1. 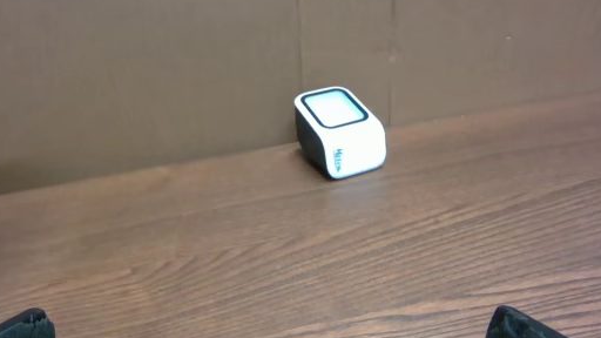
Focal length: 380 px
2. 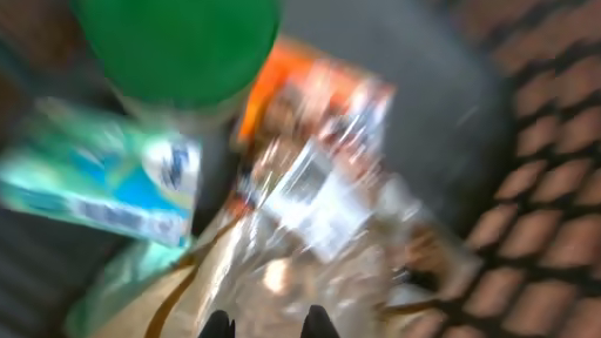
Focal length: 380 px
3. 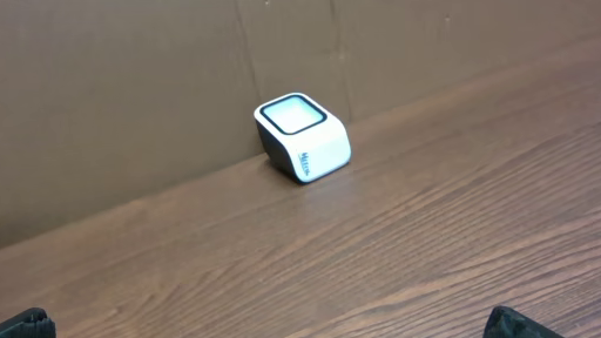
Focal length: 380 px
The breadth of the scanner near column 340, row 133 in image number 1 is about 11.4 centimeters.
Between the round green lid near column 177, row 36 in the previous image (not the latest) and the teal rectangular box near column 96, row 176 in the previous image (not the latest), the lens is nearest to the round green lid.
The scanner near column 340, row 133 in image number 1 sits 48.8 centimeters from the camera.
